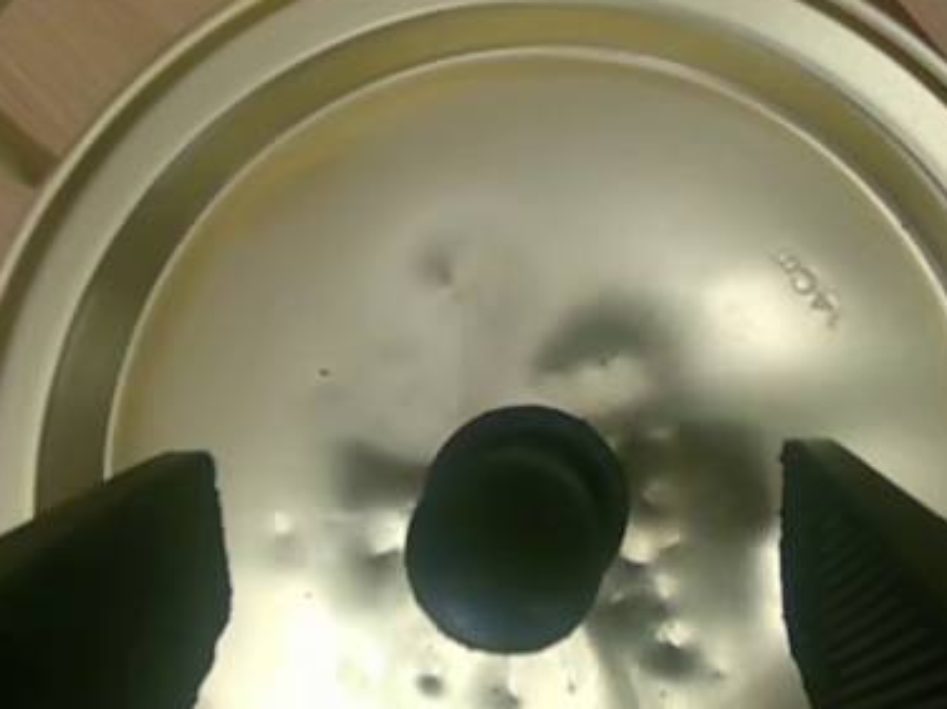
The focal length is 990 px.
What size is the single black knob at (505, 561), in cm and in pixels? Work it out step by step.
True size ≈ 3.2 cm
Opposite edges: (474, 646), (560, 412)
Apparent size = √((560 − 474)² + (646 − 412)²) = 249 px
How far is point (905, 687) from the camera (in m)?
0.081
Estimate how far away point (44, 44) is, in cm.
22.3
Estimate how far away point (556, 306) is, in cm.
14.2
